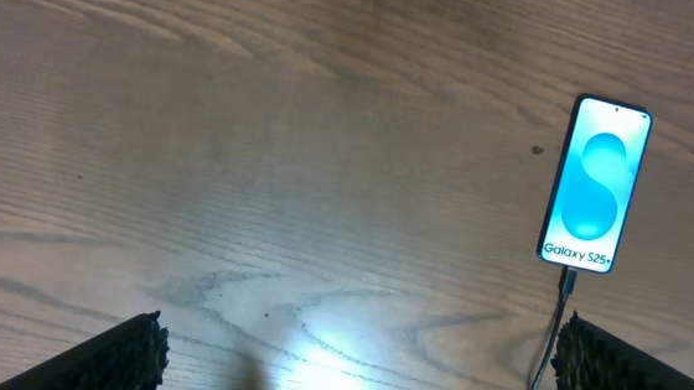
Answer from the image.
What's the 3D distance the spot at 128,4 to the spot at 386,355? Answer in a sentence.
The distance is about 38.4cm.
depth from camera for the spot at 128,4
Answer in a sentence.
That's 34.2cm.
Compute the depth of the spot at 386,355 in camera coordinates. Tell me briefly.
Around 37.9cm.
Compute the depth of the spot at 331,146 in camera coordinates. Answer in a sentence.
The depth is 36.1cm.
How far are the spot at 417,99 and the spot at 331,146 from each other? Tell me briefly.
Close to 8.8cm.
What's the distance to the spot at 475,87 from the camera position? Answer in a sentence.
I'd say 36.3cm.
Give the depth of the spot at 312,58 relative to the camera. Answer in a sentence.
It's about 35.4cm away.
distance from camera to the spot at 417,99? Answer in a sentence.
I'd estimate 36.1cm.
